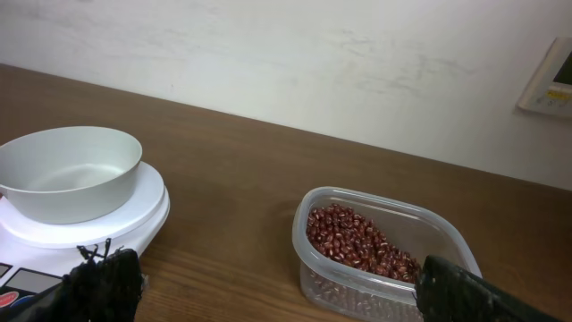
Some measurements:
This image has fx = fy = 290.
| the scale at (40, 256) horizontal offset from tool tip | Left 207 mm |
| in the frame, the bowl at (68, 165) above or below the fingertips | Above |
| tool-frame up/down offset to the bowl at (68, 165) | Down 65 mm |
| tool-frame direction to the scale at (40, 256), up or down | Down |
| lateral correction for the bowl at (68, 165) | Left 238 mm |
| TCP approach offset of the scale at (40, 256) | 115 mm |
